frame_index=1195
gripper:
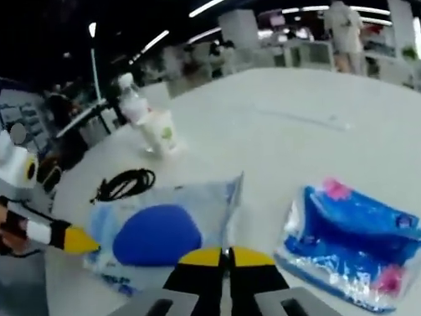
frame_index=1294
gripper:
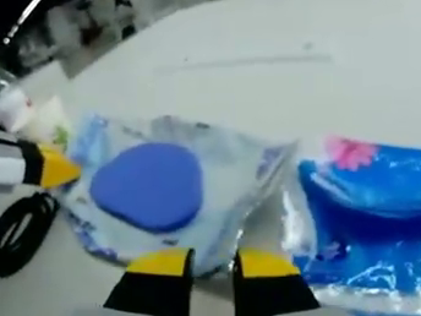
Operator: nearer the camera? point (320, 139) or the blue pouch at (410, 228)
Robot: The blue pouch at (410, 228) is closest.
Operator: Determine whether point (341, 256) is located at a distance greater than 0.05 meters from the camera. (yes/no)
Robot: yes
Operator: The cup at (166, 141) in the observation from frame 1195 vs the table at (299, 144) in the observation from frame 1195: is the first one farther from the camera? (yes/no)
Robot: yes
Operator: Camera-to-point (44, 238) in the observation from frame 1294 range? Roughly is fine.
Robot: I'd estimate 0.20 meters.
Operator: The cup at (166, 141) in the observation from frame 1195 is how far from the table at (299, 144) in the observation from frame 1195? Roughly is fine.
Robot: It's about 0.22 meters.
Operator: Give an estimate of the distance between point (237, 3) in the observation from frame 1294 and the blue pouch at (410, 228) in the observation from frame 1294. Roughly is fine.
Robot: I'd say 0.77 meters.
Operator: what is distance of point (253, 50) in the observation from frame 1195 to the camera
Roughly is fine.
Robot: About 2.87 meters.
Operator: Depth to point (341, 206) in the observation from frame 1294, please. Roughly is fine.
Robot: Close to 0.11 meters.
